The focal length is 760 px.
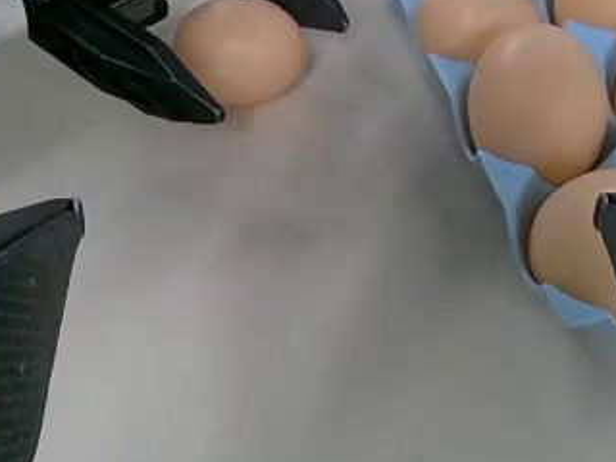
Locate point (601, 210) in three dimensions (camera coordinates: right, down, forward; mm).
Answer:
(42, -3, 108)

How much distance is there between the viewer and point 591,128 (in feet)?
0.708

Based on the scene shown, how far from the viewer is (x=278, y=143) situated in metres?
0.272

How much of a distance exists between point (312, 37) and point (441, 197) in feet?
0.335

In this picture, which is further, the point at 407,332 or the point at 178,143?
the point at 178,143

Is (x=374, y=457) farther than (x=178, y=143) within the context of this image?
No

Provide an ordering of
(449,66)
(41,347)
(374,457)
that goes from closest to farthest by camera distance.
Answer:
(41,347) < (374,457) < (449,66)

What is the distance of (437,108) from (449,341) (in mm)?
100

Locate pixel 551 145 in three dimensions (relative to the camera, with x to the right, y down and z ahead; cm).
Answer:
(7.0, -2.5, 21.5)

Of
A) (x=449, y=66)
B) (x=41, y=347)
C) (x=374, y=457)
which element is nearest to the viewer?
(x=41, y=347)

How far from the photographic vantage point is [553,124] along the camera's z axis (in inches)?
8.44

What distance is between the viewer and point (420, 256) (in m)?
0.235

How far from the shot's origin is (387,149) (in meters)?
0.267

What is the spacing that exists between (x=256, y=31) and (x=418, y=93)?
6.7 cm

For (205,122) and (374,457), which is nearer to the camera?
(374,457)

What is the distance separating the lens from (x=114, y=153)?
27.5cm

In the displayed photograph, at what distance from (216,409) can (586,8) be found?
0.580 feet

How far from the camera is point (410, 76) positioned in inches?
11.50

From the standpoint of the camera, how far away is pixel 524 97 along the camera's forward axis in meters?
0.217

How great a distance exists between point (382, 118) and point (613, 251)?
180 millimetres

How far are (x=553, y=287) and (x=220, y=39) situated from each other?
0.472 ft

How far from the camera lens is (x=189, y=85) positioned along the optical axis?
256mm

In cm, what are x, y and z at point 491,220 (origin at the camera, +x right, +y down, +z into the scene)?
(5.9, -0.4, 24.3)
